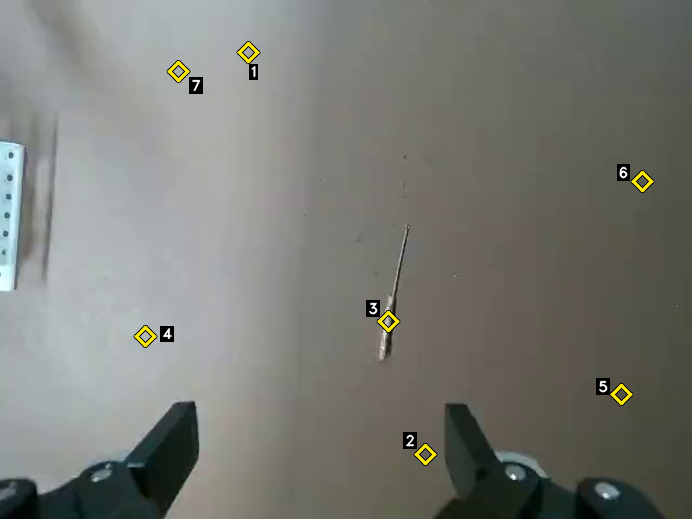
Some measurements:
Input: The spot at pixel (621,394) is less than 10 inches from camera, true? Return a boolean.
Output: false
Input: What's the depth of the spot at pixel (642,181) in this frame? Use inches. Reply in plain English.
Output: The spot at pixel (642,181) sits 22.6 inches from the camera.
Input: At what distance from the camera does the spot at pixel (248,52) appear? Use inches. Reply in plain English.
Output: The camera sees the spot at pixel (248,52) at a depth of 23.2 inches.
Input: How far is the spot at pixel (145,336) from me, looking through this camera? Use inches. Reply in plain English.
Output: From the viewpoint of this photo, the spot at pixel (145,336) is 24.5 inches away.
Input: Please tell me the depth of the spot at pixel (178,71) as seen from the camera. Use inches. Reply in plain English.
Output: From the look of it, the spot at pixel (178,71) is 23.5 inches from the camera.
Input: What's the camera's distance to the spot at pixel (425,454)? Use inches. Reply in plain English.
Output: The z-distance from the camera to the spot at pixel (425,454) is 24.1 inches.
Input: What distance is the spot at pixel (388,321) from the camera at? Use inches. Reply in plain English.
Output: From the look of it, the spot at pixel (388,321) is 23.8 inches from the camera.
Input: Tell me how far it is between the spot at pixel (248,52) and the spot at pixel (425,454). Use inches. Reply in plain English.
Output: As the crow flies, the spot at pixel (248,52) to the spot at pixel (425,454) is 25.0 inches.
